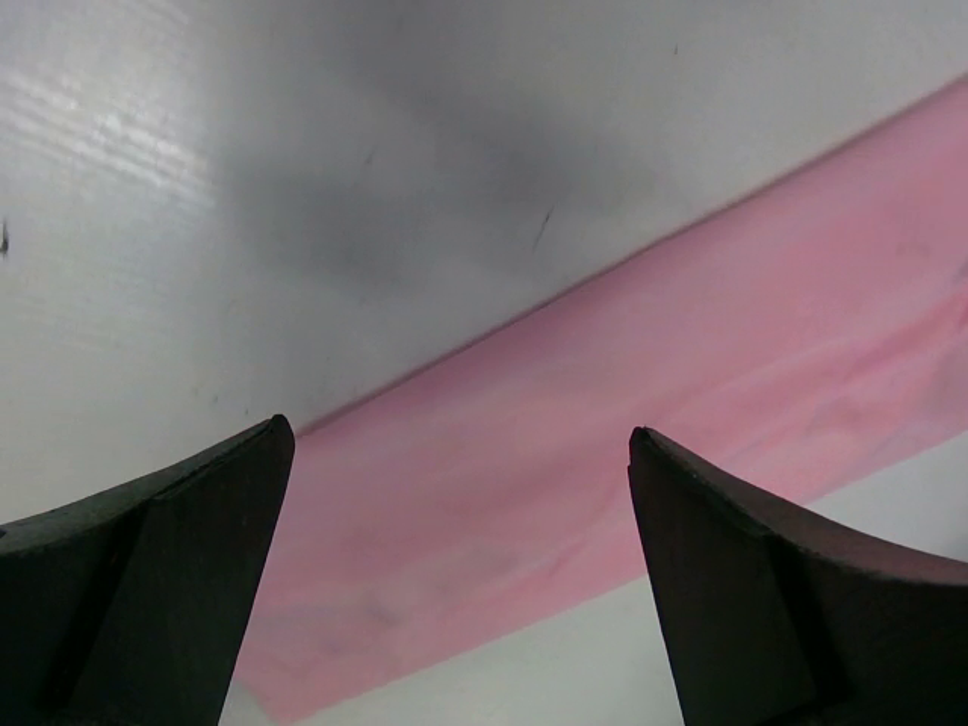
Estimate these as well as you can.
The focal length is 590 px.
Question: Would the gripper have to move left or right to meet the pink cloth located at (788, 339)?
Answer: right

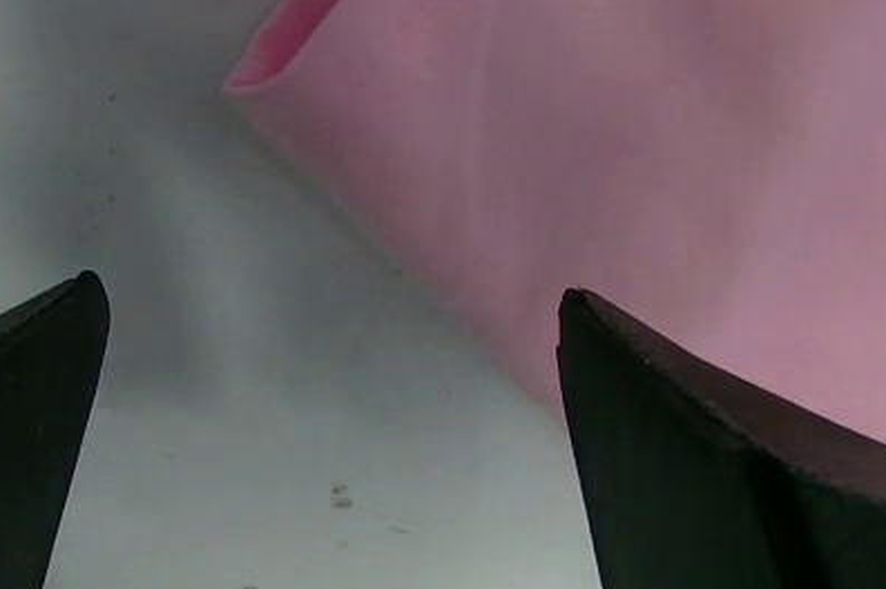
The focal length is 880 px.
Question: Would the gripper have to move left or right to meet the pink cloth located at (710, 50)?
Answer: right

